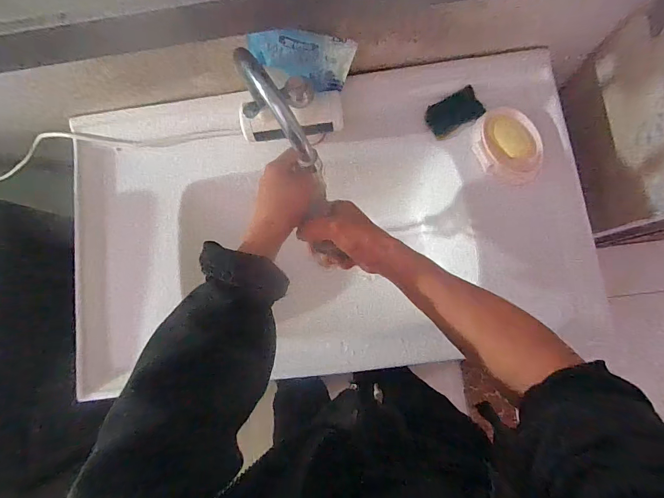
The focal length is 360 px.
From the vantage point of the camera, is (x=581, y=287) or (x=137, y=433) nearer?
(x=137, y=433)

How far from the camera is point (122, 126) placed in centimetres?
60.7

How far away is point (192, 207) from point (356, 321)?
337 mm

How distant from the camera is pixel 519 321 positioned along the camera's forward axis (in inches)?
14.35

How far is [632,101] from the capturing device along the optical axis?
532 millimetres

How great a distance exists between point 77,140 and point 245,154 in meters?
0.274

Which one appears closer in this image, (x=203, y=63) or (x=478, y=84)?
(x=203, y=63)

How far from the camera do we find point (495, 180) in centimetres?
57.1

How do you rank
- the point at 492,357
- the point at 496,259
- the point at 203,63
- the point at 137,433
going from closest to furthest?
the point at 137,433, the point at 492,357, the point at 203,63, the point at 496,259

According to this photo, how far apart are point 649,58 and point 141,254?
802 millimetres

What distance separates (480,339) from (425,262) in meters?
0.096

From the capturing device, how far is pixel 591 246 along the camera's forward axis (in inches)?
20.89

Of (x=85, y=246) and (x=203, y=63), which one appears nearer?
(x=203, y=63)

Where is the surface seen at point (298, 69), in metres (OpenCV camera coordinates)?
(-0.047, -0.249, 0.505)

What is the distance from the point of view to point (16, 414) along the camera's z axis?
0.561m

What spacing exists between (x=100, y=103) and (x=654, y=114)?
815 mm

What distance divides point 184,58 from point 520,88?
50.9cm

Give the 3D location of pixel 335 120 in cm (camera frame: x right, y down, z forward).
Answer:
(0.5, -20.7, 58.6)

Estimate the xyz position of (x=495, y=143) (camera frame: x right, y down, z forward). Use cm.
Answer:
(25.6, -16.4, 56.8)

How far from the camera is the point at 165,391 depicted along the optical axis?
0.298m

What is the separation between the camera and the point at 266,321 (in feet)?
1.228

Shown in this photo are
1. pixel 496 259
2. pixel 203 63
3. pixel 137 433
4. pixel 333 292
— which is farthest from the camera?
pixel 333 292

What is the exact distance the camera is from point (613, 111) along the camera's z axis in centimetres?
56.9
